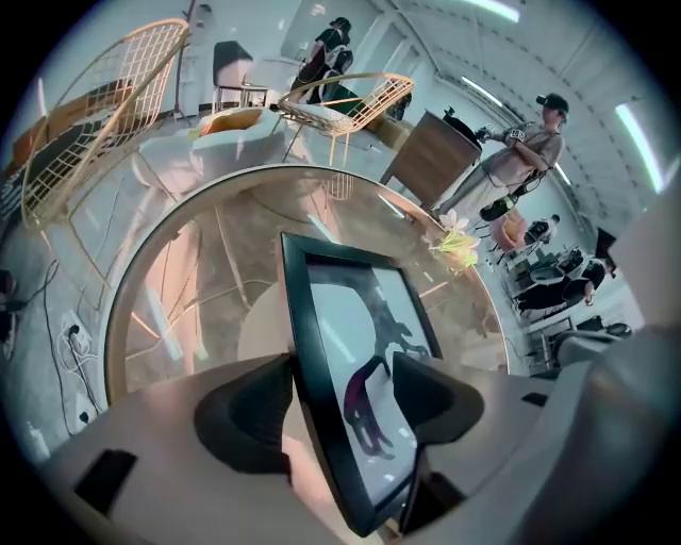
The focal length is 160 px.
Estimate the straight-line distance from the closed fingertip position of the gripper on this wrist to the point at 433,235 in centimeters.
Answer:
34.4

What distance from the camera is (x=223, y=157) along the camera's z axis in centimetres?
47.2

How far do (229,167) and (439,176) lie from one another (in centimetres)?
125.1

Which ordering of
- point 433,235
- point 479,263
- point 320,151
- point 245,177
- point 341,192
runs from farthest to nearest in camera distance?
point 479,263 → point 320,151 → point 433,235 → point 341,192 → point 245,177

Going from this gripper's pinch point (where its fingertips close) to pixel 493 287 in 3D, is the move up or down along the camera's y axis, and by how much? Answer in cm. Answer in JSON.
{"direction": "down", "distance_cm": 11.5}

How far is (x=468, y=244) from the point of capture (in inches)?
11.14

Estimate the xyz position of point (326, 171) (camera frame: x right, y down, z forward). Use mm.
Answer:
(-32, -185, 262)

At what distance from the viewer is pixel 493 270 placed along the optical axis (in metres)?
1.772

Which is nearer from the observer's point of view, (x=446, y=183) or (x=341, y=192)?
(x=341, y=192)

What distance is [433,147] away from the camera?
2.769ft

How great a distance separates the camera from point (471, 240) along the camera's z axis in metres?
0.286

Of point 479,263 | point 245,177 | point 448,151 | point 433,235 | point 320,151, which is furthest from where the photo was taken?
point 479,263

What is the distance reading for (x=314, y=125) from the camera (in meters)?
0.479

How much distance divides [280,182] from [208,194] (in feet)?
0.371

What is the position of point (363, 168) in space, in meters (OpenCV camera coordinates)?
(0.199, -1.080, 1.470)

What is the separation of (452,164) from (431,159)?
152 mm

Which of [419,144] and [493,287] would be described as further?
[493,287]

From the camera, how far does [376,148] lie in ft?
7.212

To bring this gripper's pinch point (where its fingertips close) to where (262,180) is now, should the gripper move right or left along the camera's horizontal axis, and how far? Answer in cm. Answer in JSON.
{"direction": "left", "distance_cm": 13.1}

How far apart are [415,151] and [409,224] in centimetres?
102.3

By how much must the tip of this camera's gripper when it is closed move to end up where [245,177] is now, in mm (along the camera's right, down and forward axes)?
(-145, -188, 73)

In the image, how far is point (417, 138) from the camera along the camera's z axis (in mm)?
874

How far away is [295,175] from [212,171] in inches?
24.05

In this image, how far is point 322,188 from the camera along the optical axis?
0.279 metres

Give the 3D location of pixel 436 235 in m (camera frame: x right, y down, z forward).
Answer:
(0.220, -0.090, 0.345)

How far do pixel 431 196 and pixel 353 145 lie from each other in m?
1.503
